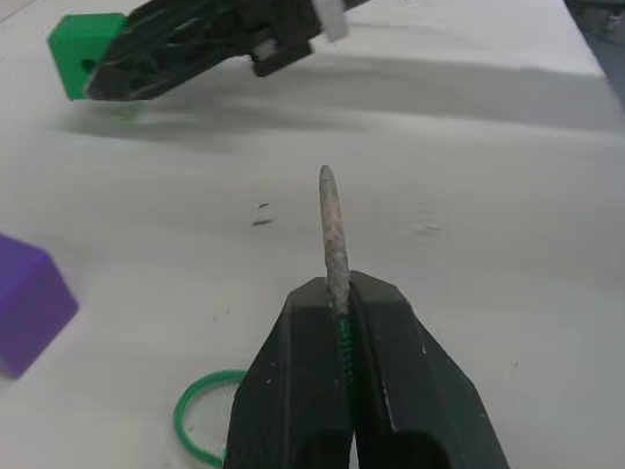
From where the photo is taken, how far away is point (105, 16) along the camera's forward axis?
209 millimetres

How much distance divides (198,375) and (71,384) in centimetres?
3.8

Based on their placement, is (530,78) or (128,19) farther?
(530,78)

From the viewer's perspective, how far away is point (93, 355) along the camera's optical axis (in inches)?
5.43

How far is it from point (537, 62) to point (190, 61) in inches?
8.25

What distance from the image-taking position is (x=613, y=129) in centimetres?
23.4

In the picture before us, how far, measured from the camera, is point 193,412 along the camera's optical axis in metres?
0.125

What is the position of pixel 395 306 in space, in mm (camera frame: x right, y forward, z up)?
(14, 77, -12)

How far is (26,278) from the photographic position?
0.124m

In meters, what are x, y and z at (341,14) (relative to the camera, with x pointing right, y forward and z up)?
(0.012, 0.193, 0.091)

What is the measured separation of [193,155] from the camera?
0.208m

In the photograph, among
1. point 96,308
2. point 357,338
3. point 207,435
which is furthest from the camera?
point 96,308

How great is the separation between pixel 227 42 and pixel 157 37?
2.8 centimetres

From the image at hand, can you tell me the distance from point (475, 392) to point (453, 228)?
4.71 inches

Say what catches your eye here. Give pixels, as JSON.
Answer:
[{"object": "lace", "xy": [343, 338]}]

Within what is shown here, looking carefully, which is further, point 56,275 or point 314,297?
point 56,275

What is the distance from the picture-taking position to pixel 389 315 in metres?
0.075

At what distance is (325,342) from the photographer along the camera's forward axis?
70 mm
